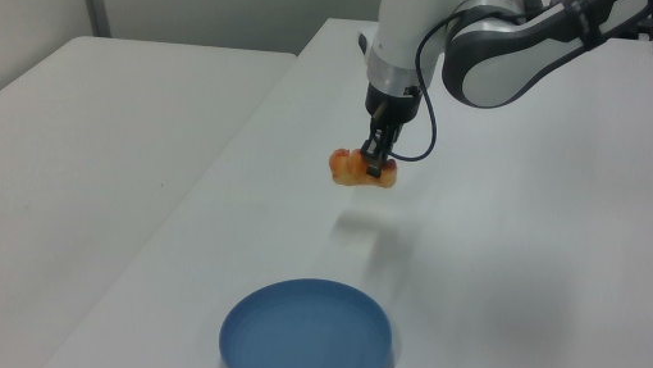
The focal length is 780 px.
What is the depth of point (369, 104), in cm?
106.7
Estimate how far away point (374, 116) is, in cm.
106.8
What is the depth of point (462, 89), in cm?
90.0
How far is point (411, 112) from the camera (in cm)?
106.0
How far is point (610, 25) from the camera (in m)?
0.842
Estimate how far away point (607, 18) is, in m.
0.835
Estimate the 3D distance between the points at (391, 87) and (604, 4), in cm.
28.0
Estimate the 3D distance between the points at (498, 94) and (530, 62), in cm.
4.9
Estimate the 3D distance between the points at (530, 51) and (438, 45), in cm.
14.7
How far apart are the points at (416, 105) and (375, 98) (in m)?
0.059
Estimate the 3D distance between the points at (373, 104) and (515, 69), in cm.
23.2
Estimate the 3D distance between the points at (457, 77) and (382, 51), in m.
0.129
